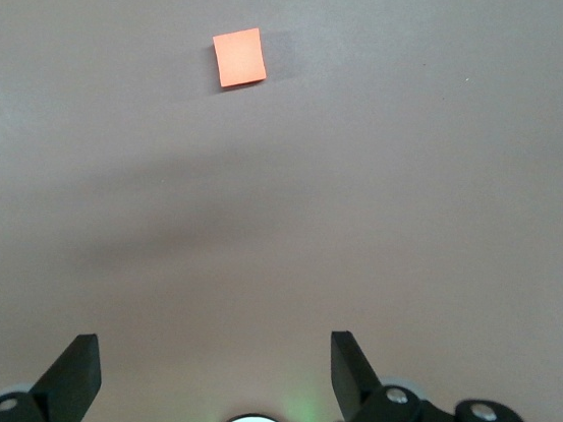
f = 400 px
the small soft orange foam cube distance to camera:
50.8 cm.
the small soft orange foam cube width:
5.7 cm.
